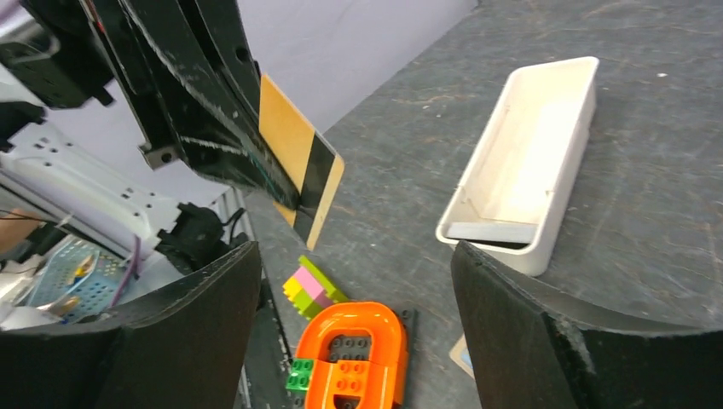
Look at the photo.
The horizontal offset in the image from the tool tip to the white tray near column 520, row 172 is 7.6 inches to the right.
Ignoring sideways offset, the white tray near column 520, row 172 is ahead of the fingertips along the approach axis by 8.9 inches.
